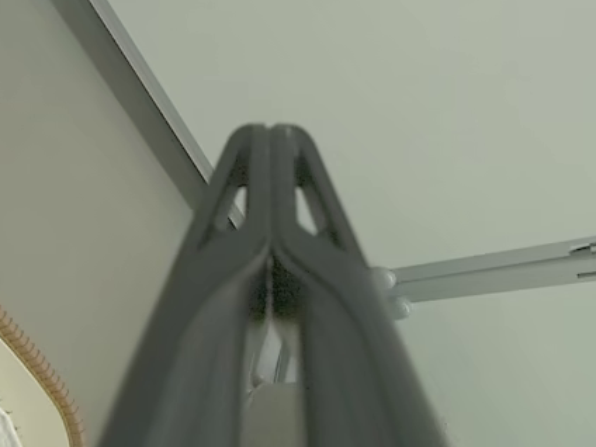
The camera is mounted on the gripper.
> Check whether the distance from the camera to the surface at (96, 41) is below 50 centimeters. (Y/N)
N
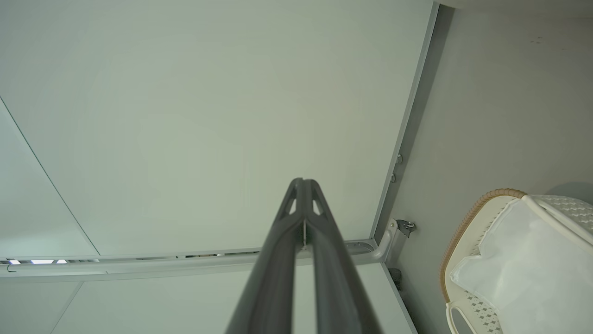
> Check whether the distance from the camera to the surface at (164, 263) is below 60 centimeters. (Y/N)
N
